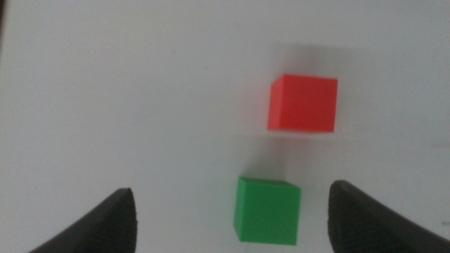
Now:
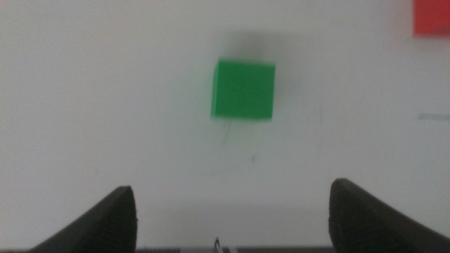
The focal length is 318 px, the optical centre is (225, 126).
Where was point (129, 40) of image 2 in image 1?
[165, 148]
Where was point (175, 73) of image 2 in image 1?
[208, 180]
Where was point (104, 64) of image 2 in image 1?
[141, 172]
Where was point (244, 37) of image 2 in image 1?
[276, 145]
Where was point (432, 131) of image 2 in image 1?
out of view
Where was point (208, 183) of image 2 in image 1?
out of view
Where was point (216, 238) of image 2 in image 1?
out of view
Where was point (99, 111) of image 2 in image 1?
hidden
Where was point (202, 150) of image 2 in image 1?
out of view
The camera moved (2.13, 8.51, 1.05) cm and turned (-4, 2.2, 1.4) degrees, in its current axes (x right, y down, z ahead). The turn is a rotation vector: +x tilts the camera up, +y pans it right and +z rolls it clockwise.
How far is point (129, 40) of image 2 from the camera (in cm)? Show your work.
In image 1: (165, 148)
Lens distortion: small
Corrected for the turn = (165, 148) rotated by (4, -2.2, -1.4) degrees = (153, 127)
Shift in y = 127 - 40 = 87 px
Pixels from centre = 127 - 126 = 1 px
Depth = (focal length × move down - pixels from centre × move ahead) / shift = (318 × 8.51 - 1 × 1.05) / 87 = (2706.18 - 1.05) / 87 = 2705.13 / 87 = 31.1 cm
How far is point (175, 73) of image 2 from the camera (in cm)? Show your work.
In image 1: (208, 180)
Lens distortion: small
Corrected for the turn = (208, 180) rotated by (4, -2.2, -1.4) degrees = (197, 158)
Shift in y = 158 - 73 = 85 px
Pixels from centre = 158 - 126 = 32 px
Depth = (focal length × move down - pixels from centre × move ahead) / shift = (318 × 8.51 - 32 × 1.05) / 85 = (2706.18 - 33.6) / 85 = 2672.58 / 85 = 31.4 cm
